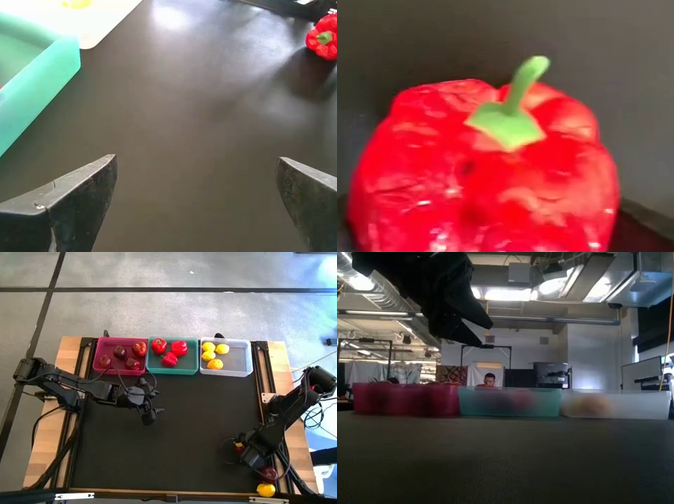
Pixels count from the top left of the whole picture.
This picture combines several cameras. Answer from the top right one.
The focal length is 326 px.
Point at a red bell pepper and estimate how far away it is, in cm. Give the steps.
Pixel: (483, 199)
Edges: (349, 196), (616, 212)
Apparent size = √((616 - 349)² + (212 - 196)²) = 267 px
Real size ≈ 6.4 cm
Depth = focal length × real size / apparent size = 326 × 6.4 / 267 = 7.8 cm
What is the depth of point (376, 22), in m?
0.105
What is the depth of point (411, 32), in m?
0.107
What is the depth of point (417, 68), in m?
0.112
